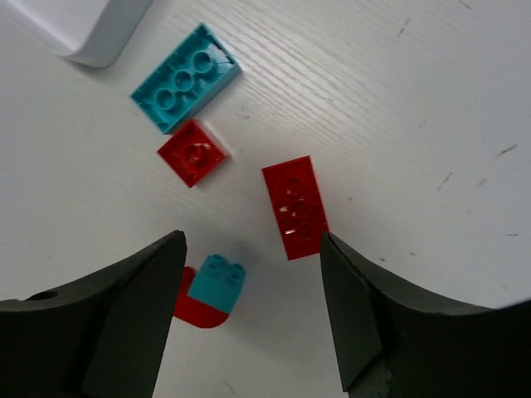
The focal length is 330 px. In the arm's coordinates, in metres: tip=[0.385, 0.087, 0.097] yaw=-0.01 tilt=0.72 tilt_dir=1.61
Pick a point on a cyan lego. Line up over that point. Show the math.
Cyan lego: pixel (200, 68)
Where the gripper would land: (262, 207)
Offset right in the picture ≈ -0.037 m
Offset up in the picture ≈ 0.090 m
Picture right, in the arm's axes = (cos(yaw), sin(yaw)) = (cos(-0.01), sin(-0.01)) = (1.000, -0.010)
Picture up, in the arm's axes = (-sin(yaw), cos(yaw)) = (0.010, 1.000)
Move = offset right × picture right + offset up × picture up = -0.037 × (1.000, -0.010) + 0.090 × (0.010, 1.000) = (-0.036, 0.090) m
New position = tip + move = (0.385, 0.087) + (-0.036, 0.090) = (0.349, 0.177) m
Distance to move = √((-0.036)² + 0.090²) = 0.097 m
Lined up before the move (within 0.02 m)? 0.097 ≥ 0.02, so no
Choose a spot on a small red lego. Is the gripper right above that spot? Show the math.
Small red lego: pixel (290, 180)
Where the gripper would land: (262, 207)
Offset right in the picture ≈ 0.020 m
Offset up in the picture ≈ 0.021 m
Picture right, in the arm's axes = (cos(yaw), sin(yaw)) = (cos(-0.01), sin(-0.01)) = (1.000, -0.010)
Picture up, in the arm's axes = (-sin(yaw), cos(yaw)) = (0.010, 1.000)
Move = offset right × picture right + offset up × picture up = 0.020 × (1.000, -0.010) + 0.021 × (0.010, 1.000) = (0.020, 0.021) m
New position = tip + move = (0.385, 0.087) + (0.020, 0.021) = (0.405, 0.108) m
Distance to move = √(0.020² + 0.021²) = 0.029 m
Lined up (within 0.02 m)? 0.029 ≥ 0.02, so no
